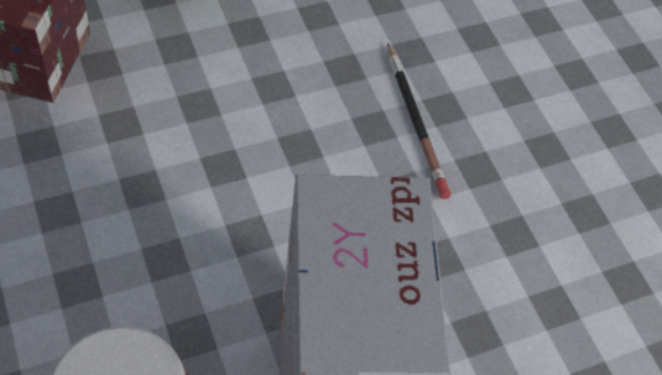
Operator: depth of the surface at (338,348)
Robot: The surface at (338,348) has a depth from the camera of 40.7 cm.
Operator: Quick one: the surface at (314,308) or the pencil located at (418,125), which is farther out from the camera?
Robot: Checking the pencil located at (418,125) against the surface at (314,308), the farther from the camera turns out to be the pencil located at (418,125).
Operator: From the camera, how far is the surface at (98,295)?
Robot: Seen from the camera, the surface at (98,295) lies at a depth of 59.5 cm.
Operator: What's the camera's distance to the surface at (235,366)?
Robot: The estimated depth of the surface at (235,366) from the camera is 57.8 cm.
